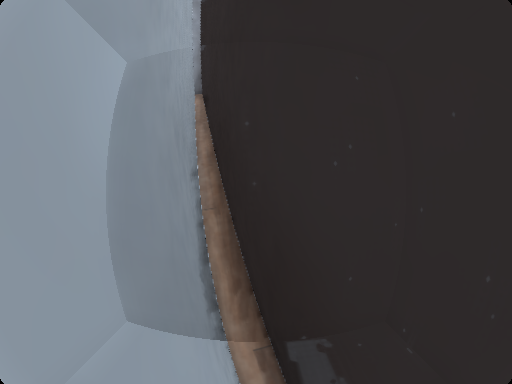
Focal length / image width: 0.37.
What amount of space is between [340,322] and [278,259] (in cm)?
15.3

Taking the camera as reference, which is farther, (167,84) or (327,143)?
(167,84)

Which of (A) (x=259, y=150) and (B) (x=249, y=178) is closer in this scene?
(A) (x=259, y=150)

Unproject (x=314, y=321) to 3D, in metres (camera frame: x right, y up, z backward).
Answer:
(0.067, -0.147, -0.176)

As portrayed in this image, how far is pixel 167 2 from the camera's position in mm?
174

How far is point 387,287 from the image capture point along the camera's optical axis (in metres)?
0.08

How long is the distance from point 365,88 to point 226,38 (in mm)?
491

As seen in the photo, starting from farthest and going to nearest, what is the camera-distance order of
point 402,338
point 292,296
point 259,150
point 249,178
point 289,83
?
point 249,178
point 259,150
point 292,296
point 289,83
point 402,338

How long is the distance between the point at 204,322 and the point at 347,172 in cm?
26.8

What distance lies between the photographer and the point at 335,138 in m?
0.12

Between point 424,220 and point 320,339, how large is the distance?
7.31 inches

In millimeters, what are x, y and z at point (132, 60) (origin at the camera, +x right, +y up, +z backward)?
(-87, 93, -92)

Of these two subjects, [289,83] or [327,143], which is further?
[289,83]

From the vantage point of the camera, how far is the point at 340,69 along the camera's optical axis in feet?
0.30

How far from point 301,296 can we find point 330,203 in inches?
5.52

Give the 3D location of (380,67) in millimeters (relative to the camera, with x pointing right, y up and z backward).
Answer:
(61, 61, -65)

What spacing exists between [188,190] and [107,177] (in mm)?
370

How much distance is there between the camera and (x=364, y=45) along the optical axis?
68mm

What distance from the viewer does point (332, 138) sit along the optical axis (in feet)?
0.39

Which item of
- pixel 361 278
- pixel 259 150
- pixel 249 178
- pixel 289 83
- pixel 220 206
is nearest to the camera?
pixel 361 278

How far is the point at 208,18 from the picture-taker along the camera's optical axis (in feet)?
2.67

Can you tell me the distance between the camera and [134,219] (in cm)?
9.4

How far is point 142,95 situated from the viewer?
12.3 centimetres
